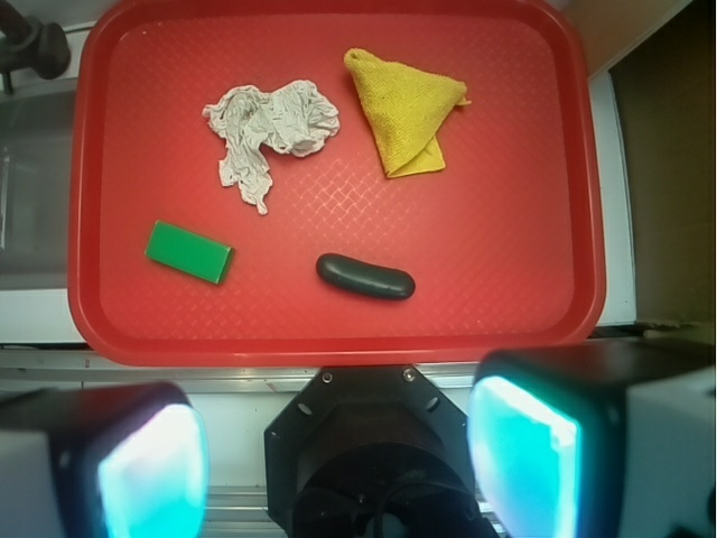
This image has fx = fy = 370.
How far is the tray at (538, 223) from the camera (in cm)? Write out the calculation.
Physical span ≈ 40.8 cm
Opposite edges: (72, 183), (597, 183)
Apparent span = 597 - 72 = 525 px
Distance = focal length * physical span / apparent span = 370 * 40.8 / 525 = 28.8 cm
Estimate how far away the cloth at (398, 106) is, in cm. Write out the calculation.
Physical span ≈ 6.9 cm
Opposite edges: (381, 161), (411, 67)
Apparent span = sqrt((411 - 381)^2 + (161 - 67)^2) = 99 px
Distance = focal length * physical span / apparent span = 370 * 6.9 / 99 = 25.8 cm
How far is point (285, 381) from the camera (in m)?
0.28
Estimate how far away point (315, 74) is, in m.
0.29
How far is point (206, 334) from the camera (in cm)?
27.8
